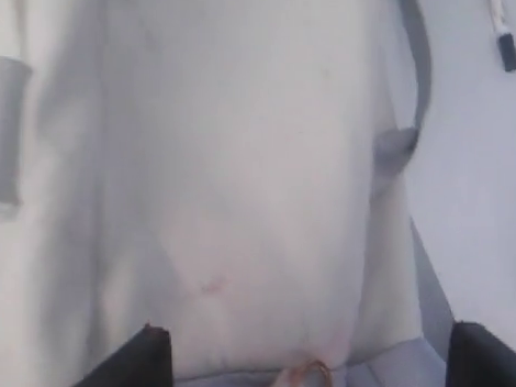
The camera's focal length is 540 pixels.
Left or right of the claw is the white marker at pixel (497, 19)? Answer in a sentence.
The white marker at pixel (497, 19) lies to the gripper's right.
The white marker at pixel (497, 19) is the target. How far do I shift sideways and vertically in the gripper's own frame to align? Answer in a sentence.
Aligning the claw with the white marker at pixel (497, 19) in the gripper's own frame takes 17.0 centimetres right and 6.4 centimetres up.
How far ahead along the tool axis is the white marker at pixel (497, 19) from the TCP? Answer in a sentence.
The fingertips would draw even with the white marker at pixel (497, 19) after a forward move of 40.5 centimetres.
